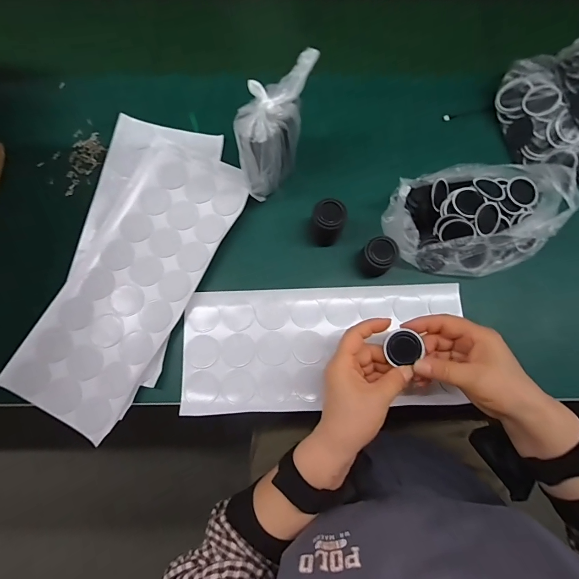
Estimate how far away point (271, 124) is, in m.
0.38
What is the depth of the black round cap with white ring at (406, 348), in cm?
35.0
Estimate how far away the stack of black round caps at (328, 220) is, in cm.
42.6
